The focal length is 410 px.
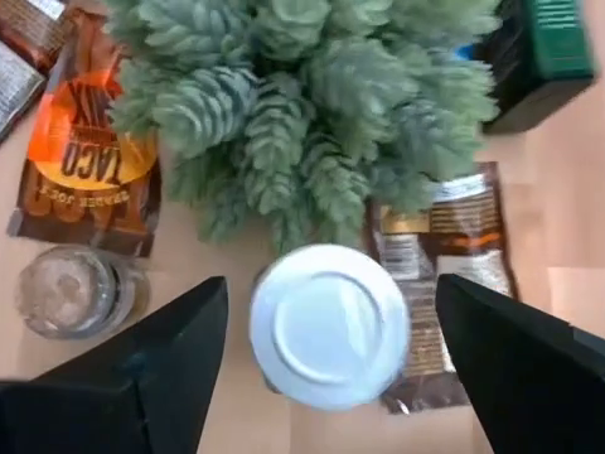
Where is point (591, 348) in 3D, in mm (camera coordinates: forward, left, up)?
(67, -46, -20)

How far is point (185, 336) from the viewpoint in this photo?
75 millimetres

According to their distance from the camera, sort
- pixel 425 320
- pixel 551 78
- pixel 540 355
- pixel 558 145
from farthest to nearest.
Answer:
pixel 558 145 → pixel 425 320 → pixel 551 78 → pixel 540 355

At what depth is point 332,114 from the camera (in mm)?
128

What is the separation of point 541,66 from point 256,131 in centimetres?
15.2

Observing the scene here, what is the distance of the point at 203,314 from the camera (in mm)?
85

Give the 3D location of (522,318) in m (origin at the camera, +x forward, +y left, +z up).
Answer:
(0.079, -0.042, -0.017)

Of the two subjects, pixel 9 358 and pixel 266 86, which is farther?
pixel 9 358

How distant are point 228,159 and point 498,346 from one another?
0.10 meters

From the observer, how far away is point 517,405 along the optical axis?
7.6cm

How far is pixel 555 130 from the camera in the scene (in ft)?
0.83

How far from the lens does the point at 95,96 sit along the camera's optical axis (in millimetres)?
212

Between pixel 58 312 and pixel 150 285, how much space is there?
0.210ft

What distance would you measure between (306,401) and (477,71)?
0.379 ft

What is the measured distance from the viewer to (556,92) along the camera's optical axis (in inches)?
8.00

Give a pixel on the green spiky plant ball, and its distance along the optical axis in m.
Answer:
[298, 87], 0.124 m

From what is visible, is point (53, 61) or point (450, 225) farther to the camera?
point (53, 61)

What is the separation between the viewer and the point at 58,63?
0.744ft
